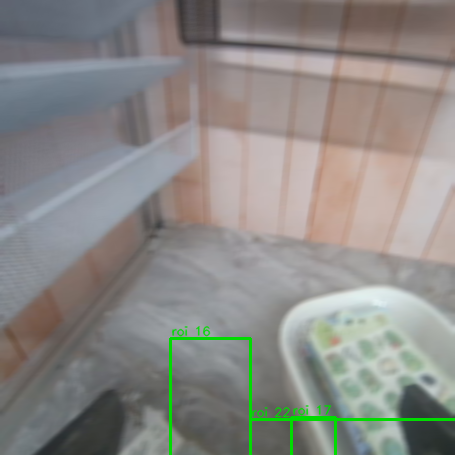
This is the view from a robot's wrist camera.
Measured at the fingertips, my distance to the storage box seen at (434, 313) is 23.8 centimetres.
